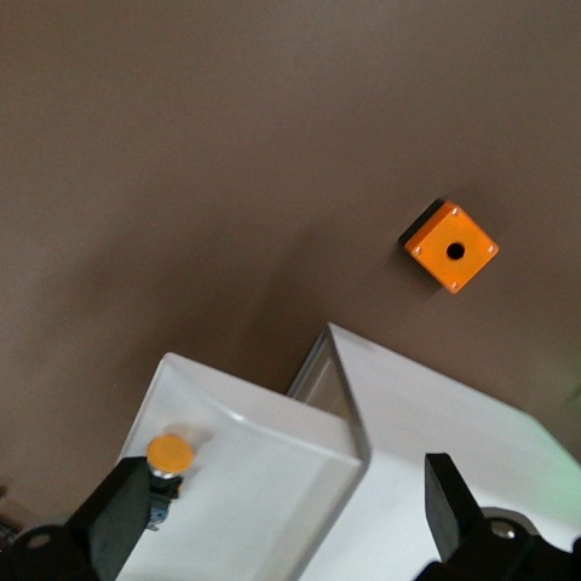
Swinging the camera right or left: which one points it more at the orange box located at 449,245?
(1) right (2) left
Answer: (1)
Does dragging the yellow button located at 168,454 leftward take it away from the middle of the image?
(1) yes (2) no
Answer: (1)
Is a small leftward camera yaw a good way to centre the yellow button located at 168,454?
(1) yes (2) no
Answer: (1)
